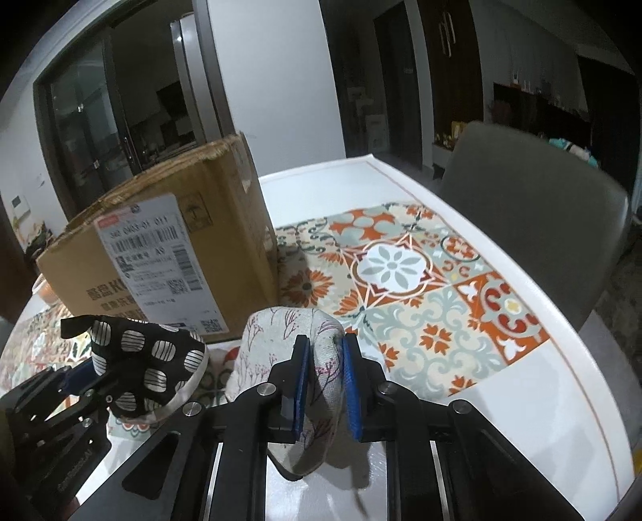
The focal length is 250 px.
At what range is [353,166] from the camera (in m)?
0.53

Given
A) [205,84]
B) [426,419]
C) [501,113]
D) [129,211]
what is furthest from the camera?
[501,113]

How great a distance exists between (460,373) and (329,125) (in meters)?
1.38

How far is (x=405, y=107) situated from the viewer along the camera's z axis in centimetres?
231.1

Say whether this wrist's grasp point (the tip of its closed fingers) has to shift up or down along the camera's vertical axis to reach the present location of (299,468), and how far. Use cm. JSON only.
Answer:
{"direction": "down", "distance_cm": 4.8}

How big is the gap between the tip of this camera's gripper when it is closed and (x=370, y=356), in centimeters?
6.4

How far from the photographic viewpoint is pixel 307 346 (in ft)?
0.36

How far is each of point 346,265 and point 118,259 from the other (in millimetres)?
216

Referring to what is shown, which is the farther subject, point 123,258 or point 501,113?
point 501,113

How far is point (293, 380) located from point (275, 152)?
1.39 meters

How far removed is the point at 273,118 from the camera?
43.79 inches

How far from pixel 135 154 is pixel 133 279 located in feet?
5.41

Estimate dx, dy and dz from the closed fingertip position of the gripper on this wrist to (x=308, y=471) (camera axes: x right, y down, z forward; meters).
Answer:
(-0.008, 0.051, -0.045)

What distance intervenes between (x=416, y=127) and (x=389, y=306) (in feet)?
9.25

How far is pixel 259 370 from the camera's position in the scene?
0.449 feet

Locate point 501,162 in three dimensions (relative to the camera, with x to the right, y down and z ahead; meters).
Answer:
(0.273, -0.176, 0.280)

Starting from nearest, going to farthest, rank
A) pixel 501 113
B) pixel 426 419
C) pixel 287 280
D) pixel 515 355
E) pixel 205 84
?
pixel 426 419 → pixel 515 355 → pixel 287 280 → pixel 205 84 → pixel 501 113

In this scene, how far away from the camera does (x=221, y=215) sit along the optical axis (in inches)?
5.24

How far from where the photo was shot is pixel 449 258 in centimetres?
24.6

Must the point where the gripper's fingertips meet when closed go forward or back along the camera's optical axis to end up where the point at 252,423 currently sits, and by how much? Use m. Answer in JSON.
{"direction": "back", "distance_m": 0.071}

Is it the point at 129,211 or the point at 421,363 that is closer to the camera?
the point at 129,211

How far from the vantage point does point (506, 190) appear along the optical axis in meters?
0.28

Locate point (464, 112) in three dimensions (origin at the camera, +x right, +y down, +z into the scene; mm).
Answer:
(1394, -1628, 1771)

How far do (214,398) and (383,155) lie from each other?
3.52 metres

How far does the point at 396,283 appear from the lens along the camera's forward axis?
23.1 centimetres

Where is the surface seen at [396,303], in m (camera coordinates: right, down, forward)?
(0.064, 0.024, 0.212)
